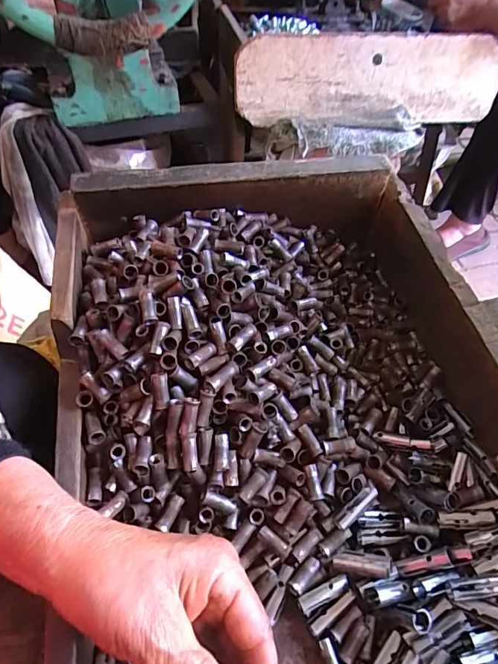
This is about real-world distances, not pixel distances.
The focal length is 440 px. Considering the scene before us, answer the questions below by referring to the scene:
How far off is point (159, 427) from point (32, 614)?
143 millimetres

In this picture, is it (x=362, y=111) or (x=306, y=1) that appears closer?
(x=362, y=111)

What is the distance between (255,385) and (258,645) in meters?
0.159

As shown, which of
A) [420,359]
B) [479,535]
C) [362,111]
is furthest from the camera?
[362,111]

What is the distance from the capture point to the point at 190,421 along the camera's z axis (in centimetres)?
30.8

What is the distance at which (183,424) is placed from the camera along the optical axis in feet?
1.008

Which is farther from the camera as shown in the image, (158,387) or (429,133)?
(429,133)

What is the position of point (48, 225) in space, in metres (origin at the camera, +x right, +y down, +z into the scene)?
(-0.383, -0.204, 0.841)

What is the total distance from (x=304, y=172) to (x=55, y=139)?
54.1cm

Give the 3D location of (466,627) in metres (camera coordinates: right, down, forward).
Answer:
(0.133, 0.180, 0.270)

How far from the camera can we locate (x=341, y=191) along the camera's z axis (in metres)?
0.430

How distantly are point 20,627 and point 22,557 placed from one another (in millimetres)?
115

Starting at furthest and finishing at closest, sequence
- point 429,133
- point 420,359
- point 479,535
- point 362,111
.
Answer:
1. point 429,133
2. point 362,111
3. point 420,359
4. point 479,535

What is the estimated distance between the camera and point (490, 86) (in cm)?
80.6

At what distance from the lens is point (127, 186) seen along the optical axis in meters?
0.386

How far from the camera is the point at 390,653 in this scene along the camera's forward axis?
0.277 m

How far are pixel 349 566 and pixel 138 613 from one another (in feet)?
0.517

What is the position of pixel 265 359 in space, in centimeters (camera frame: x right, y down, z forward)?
(1.2, 2.1, 33.7)

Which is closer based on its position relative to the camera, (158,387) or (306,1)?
(158,387)

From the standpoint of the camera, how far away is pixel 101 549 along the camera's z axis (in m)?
0.218

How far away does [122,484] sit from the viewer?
314mm

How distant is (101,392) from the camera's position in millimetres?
320

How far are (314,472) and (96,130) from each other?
722mm
